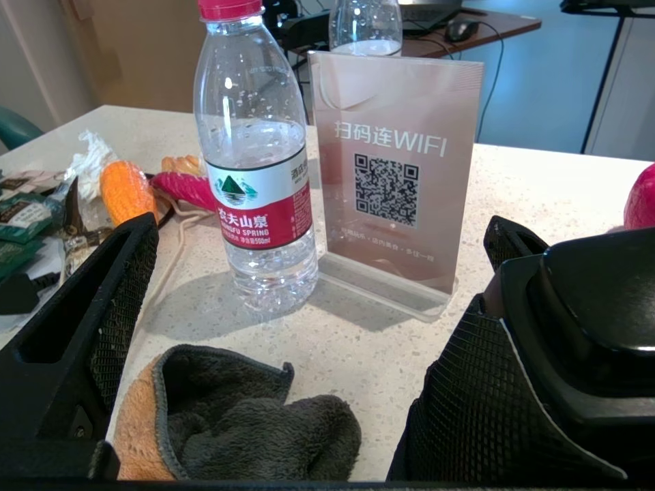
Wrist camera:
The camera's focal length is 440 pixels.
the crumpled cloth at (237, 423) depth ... 21.4 centimeters
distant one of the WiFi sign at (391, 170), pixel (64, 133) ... pixel (64, 133)
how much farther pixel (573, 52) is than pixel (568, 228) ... 103.2 centimeters
